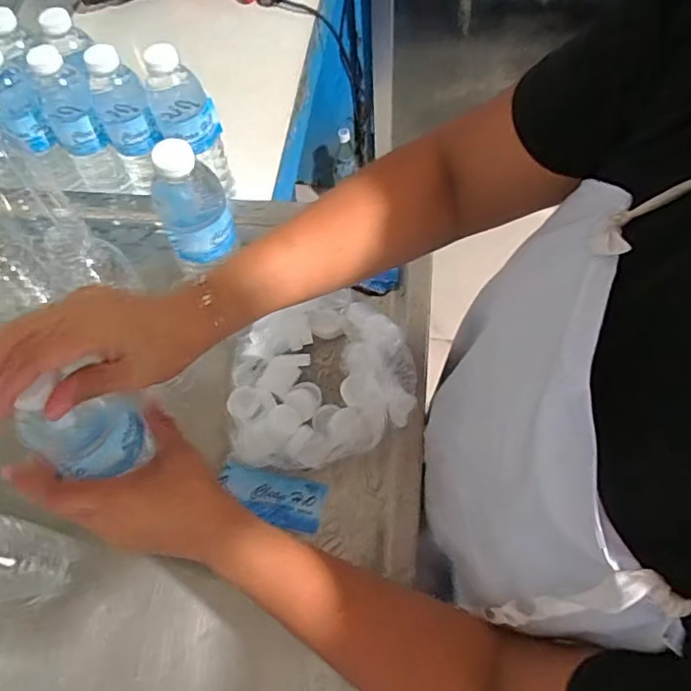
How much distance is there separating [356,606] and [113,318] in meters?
0.23

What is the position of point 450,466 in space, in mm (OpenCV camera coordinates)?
(73, 84, 385)

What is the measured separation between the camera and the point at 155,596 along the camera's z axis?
0.46m

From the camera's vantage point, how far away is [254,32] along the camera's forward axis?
916 millimetres

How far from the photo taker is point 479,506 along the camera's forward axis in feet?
1.07

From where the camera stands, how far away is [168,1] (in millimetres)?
912

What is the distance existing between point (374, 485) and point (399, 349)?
0.13 m

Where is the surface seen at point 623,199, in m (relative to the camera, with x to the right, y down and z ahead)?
(0.128, -0.067, 0.254)

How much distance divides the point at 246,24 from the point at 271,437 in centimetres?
74.1

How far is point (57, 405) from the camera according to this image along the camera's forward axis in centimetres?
32.3

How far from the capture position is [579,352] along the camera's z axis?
0.753ft

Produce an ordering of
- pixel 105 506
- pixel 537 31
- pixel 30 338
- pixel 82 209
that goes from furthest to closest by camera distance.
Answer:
1. pixel 537 31
2. pixel 82 209
3. pixel 105 506
4. pixel 30 338

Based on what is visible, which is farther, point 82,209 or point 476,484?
point 82,209

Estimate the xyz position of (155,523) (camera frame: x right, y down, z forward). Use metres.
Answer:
(-0.130, 0.122, 0.377)

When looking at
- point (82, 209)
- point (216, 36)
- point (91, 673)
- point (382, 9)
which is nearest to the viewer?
point (91, 673)

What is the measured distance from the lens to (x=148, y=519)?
1.228ft

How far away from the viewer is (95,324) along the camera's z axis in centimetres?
31.8

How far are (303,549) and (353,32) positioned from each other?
1274mm

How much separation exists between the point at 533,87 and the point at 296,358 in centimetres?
31.3

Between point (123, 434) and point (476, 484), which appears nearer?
point (476, 484)

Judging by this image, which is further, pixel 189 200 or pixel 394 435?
pixel 394 435

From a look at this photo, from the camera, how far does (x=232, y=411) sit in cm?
52.4

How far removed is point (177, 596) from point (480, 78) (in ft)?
6.99
